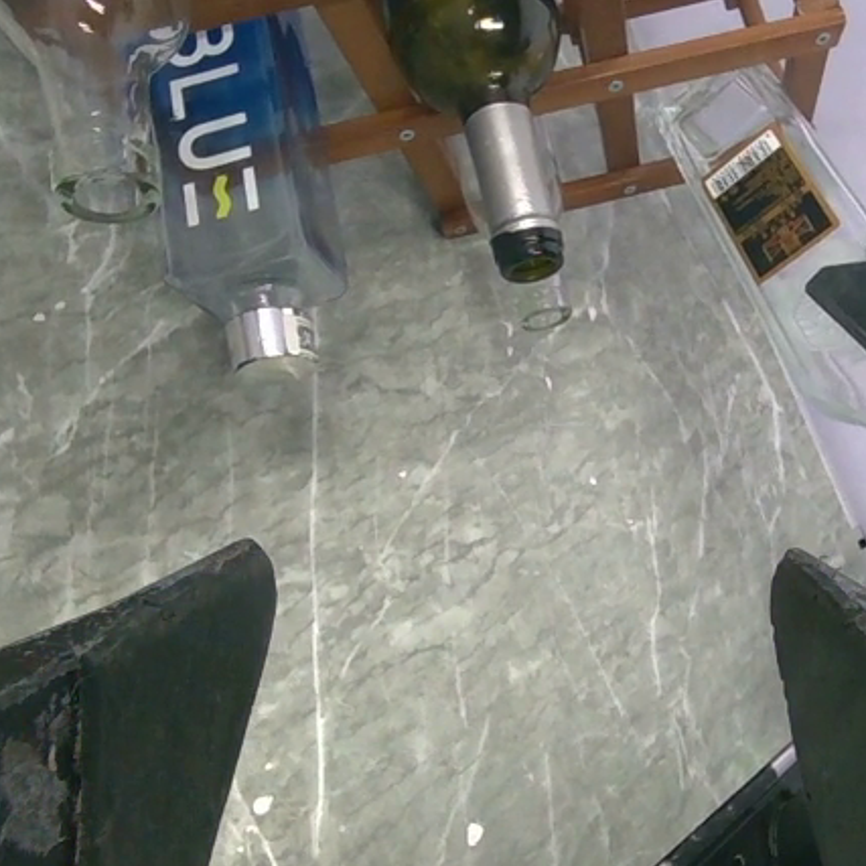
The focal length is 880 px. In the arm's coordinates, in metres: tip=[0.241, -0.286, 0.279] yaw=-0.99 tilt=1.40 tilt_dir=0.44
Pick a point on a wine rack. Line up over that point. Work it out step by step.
Wine rack: at (404, 134)
Where the gripper would land: (98, 739)
Offset right in the image ≈ 0.047 m
Offset up in the image ≈ 0.265 m
Image right, in the arm's axes = (cos(yaw), sin(yaw)) = (cos(-0.99), sin(-0.99)) = (0.549, -0.836)
Image up, in the arm's axes = (-sin(yaw), cos(yaw)) = (0.836, 0.549)
Move = offset right × image right + offset up × image up = 0.047 × (0.549, -0.836) + 0.265 × (0.836, 0.549) = (0.247, 0.106) m
New position = tip + move = (0.241, -0.286) + (0.247, 0.106) = (0.488, -0.180) m
Distance to move = √(0.247² + 0.106²) = 0.269 m
Already lined up (within 0.02 m)? 0.269 ≥ 0.02, so no
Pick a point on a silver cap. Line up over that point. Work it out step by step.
Silver cap: at (268, 333)
Where the gripper would land: (98, 739)
Offset right in the image ≈ 0.008 m
Offset up in the image ≈ 0.145 m
Image right, in the arm's axes = (cos(yaw), sin(yaw)) = (cos(-0.99), sin(-0.99)) = (0.549, -0.836)
Image up, in the arm's axes = (-sin(yaw), cos(yaw)) = (0.836, 0.549)
Move = offset right × image right + offset up × image up = 0.008 × (0.549, -0.836) + 0.145 × (0.836, 0.549) = (0.126, 0.073) m
New position = tip + move = (0.241, -0.286) + (0.126, 0.073) = (0.367, -0.213) m
Distance to move = √(0.126² + 0.073²) = 0.146 m
Already lined up (within 0.02 m)? 0.146 ≥ 0.02, so no
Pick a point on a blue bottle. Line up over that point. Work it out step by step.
Blue bottle: at (256, 268)
Where the gripper would land: (98, 739)
Offset right in the image ≈ -0.005 m, ignoring height (the point only appears right of the landing spot because of the viewpoint)
Offset up in the image ≈ 0.166 m
Image right, in the arm's axes = (cos(yaw), sin(yaw)) = (cos(-0.99), sin(-0.99)) = (0.549, -0.836)
Image up, in the arm's axes = (-sin(yaw), cos(yaw)) = (0.836, 0.549)
Move = offset right × image right + offset up × image up = -0.005 × (0.549, -0.836) + 0.166 × (0.836, 0.549) = (0.136, 0.095) m
New position = tip + move = (0.241, -0.286) + (0.136, 0.095) = (0.377, -0.191) m
Distance to move = √(0.136² + 0.095²) = 0.166 m
Already lined up (within 0.02 m)? 0.166 ≥ 0.02, so no
